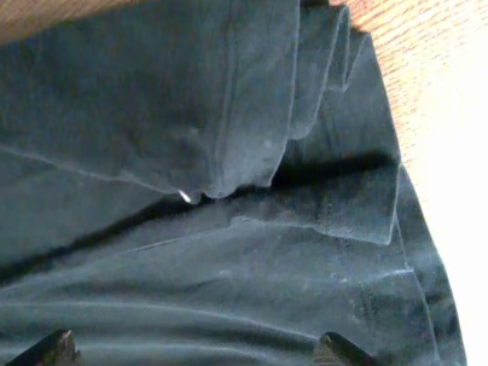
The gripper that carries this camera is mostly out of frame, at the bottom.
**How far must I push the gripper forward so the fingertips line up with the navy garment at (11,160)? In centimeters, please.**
~13.1 centimeters

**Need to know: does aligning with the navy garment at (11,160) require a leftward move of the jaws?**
yes

